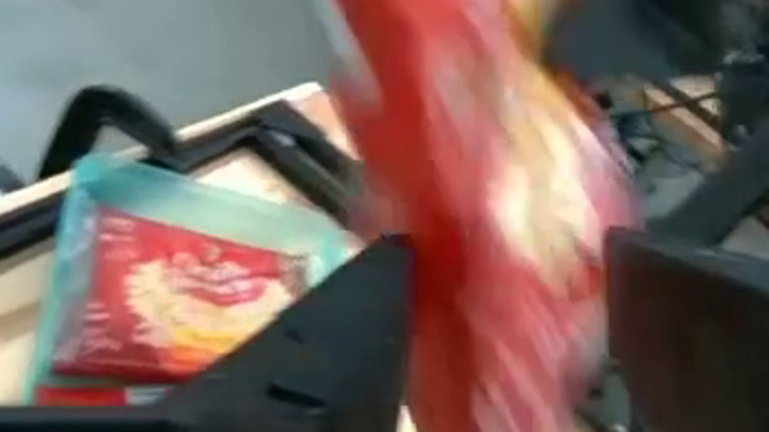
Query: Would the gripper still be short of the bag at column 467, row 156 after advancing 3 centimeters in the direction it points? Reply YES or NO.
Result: NO
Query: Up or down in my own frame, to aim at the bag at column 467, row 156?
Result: up
